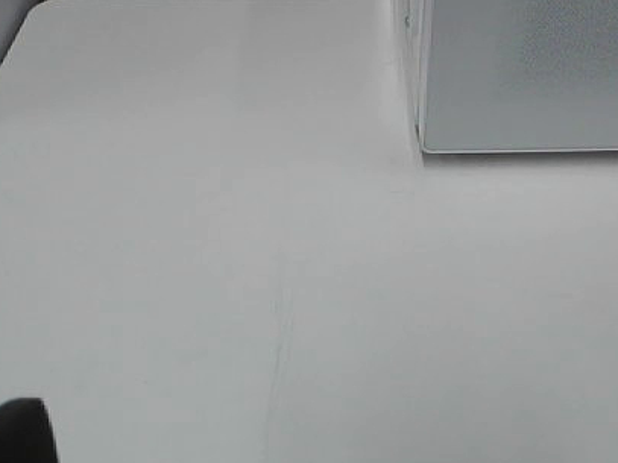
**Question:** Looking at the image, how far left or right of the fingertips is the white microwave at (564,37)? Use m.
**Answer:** right by 0.132

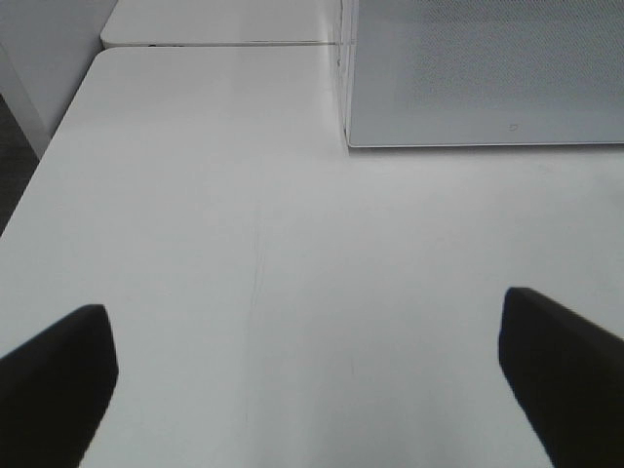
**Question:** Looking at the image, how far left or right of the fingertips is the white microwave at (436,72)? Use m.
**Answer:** right by 0.129

